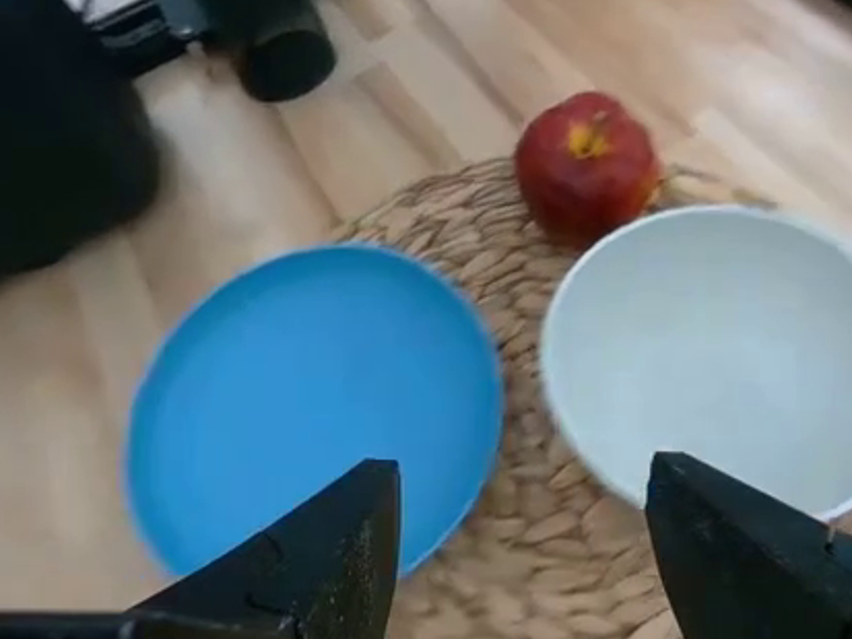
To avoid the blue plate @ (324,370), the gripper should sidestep right.
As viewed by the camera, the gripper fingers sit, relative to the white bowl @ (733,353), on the left.
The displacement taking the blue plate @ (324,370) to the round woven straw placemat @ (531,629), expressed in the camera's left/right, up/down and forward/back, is 11 cm right, 12 cm down and 7 cm back.
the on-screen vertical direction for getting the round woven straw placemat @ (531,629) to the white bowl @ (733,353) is up
